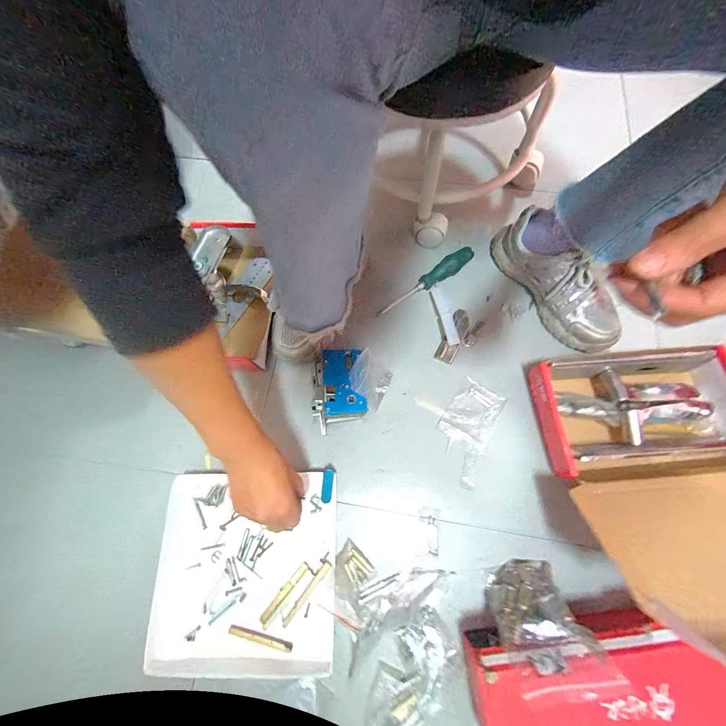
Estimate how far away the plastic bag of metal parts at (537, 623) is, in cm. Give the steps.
Edges: (500, 566), (566, 669)
Physical size across the view ≈ 14.0 cm
Apparent size = √((566 - 500)² + (669 - 566)²) = 122 px
Focal length ≈ 320 px
Depth = focal length × physical size / apparent size = 320 × 14.0 / 122 = 36.7 cm
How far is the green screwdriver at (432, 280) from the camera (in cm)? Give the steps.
Edges: (384, 313), (465, 246)
Physical size across the view ≈ 17.7 cm
Apparent size = √((465 - 384)² + (313 - 246)²) = 105 px
Depth = focal length × physical size / apparent size = 320 × 17.7 / 105 = 53.9 cm
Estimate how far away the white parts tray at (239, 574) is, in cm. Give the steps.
Edges: (223, 474), (224, 679)
Physical size across the view ≈ 26.6 cm
Apparent size = √((224 - 223)² + (679 - 474)²) = 205 px
Depth = focal length × physical size / apparent size = 320 × 26.6 / 205 = 41.5 cm
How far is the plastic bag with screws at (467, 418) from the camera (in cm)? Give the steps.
Edges: (483, 386), (449, 447)
Physical size across the view ≈ 10.3 cm
Apparent size = √((483 - 449)² + (447 - 386)²) = 70 px
Depth = focal length × physical size / apparent size = 320 × 10.3 / 70 = 47.1 cm
